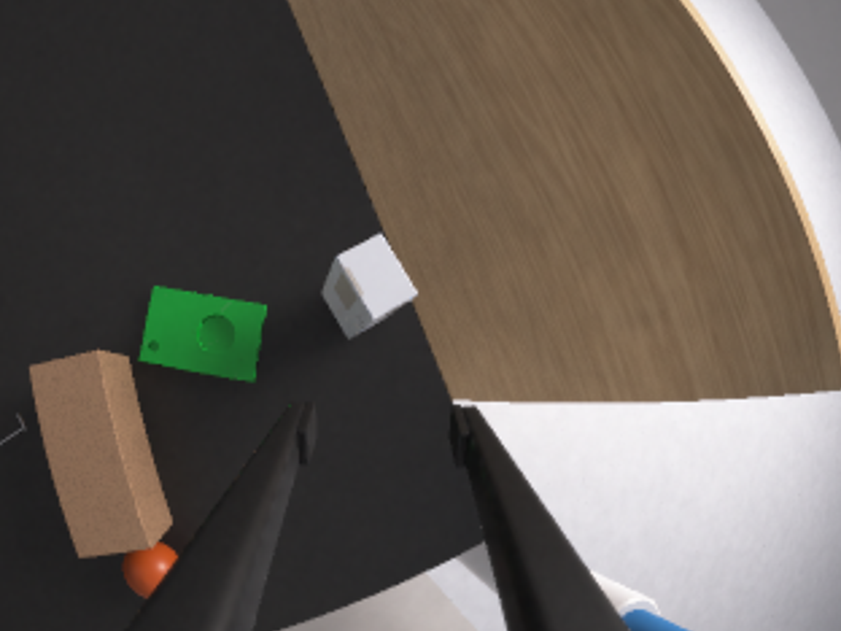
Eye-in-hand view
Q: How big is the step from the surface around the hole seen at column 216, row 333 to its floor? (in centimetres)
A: 0.7
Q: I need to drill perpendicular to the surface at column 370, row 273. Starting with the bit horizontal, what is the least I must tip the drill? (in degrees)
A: 90
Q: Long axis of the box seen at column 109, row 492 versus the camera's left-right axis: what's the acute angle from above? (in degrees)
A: 73
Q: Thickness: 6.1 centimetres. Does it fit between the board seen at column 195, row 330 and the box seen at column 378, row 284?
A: no
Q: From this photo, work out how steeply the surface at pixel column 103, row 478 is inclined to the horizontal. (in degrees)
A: 0
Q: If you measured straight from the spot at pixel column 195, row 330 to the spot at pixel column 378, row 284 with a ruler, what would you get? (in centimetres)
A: 14.3
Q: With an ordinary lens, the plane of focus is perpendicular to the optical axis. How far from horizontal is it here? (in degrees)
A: 19
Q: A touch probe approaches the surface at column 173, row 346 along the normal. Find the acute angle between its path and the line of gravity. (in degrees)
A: 1
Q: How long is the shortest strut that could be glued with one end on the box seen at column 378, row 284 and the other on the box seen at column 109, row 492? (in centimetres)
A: 15.1
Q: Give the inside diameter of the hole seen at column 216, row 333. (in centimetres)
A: 2.7
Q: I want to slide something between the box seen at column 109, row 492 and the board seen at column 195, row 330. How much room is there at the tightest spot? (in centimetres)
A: 1.0
